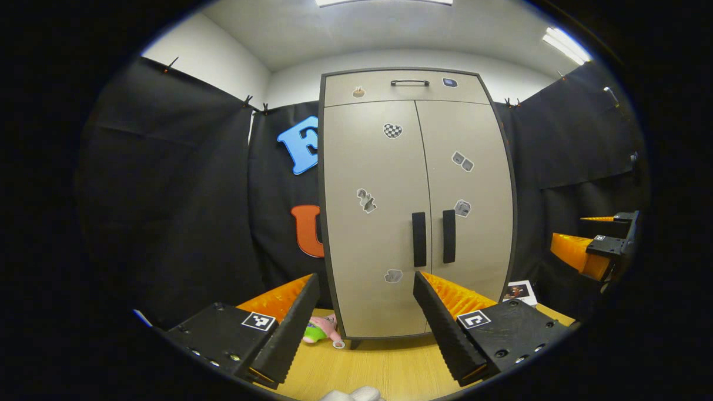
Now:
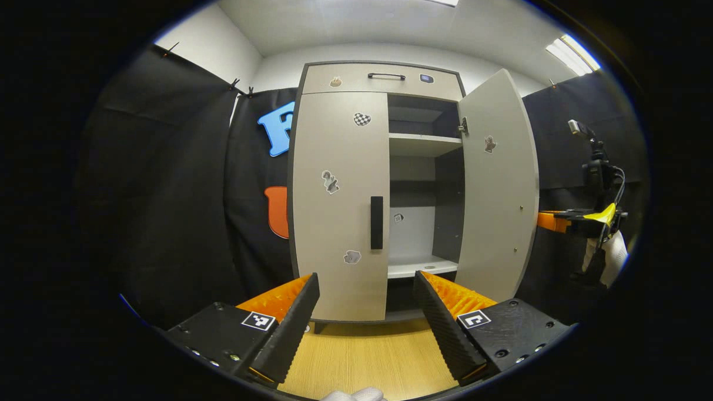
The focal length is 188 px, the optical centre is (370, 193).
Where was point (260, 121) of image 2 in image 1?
[279, 138]
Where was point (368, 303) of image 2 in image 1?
[407, 319]
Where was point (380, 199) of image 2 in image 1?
[421, 215]
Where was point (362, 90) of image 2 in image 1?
[388, 99]
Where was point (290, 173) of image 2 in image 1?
[321, 192]
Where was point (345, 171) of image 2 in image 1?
[380, 187]
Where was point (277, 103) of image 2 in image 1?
[294, 118]
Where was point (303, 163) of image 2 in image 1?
[334, 181]
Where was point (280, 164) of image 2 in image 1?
[305, 183]
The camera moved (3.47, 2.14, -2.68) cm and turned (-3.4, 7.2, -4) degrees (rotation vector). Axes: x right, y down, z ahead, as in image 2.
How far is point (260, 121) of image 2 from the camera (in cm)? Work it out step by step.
In image 1: (279, 138)
Lens distortion: too large to triangulate
Depth by eye: about 85.1 cm
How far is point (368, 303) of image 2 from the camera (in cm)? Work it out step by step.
In image 1: (407, 319)
Lens distortion: too large to triangulate
Depth by eye: about 47.2 cm
